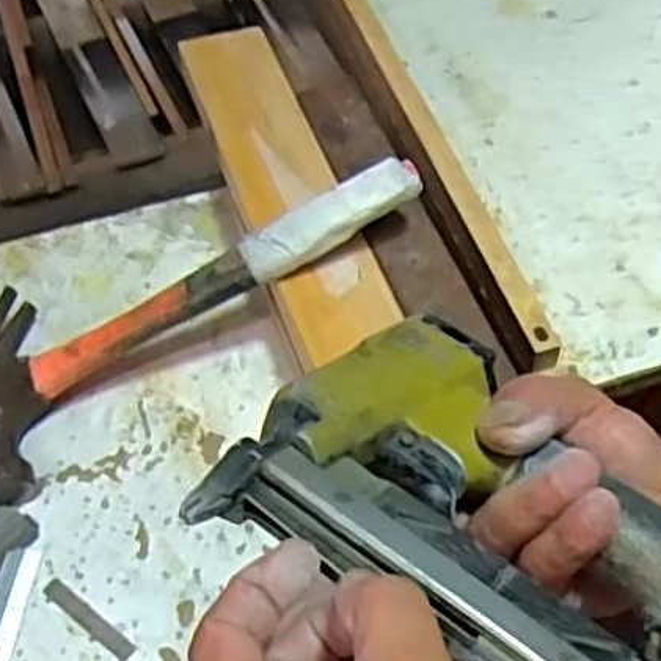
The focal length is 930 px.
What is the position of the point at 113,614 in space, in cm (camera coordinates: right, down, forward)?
(-11.4, 15.0, 49.3)

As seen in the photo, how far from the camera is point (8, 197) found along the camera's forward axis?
163.8 cm

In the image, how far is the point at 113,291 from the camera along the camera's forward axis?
24.61 inches

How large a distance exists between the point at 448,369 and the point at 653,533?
0.316 feet

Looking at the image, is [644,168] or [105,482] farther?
[644,168]

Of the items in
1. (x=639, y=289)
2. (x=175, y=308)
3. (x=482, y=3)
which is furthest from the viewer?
(x=482, y=3)

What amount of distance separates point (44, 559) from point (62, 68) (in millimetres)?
1476

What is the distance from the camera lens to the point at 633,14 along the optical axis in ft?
2.552

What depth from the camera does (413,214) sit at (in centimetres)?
55.7

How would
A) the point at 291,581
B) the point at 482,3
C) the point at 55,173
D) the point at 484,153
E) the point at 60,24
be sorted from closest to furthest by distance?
1. the point at 291,581
2. the point at 484,153
3. the point at 482,3
4. the point at 55,173
5. the point at 60,24

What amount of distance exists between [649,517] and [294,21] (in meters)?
1.677

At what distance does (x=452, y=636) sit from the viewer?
0.847 feet

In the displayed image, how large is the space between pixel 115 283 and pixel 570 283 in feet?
0.994

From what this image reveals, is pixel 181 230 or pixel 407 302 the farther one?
pixel 181 230

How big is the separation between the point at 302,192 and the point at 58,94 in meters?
1.318

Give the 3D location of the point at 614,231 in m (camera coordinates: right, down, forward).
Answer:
(0.200, -0.070, 0.651)

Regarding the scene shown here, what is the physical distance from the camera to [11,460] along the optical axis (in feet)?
1.708

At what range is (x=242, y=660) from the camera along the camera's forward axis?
0.234 metres

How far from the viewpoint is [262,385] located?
0.578 meters

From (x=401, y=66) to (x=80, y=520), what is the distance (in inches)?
16.58

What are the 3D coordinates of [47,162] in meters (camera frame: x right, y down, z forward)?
(-0.484, -0.286, 1.664)

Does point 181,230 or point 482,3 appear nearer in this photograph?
point 181,230

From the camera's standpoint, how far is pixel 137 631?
488 mm
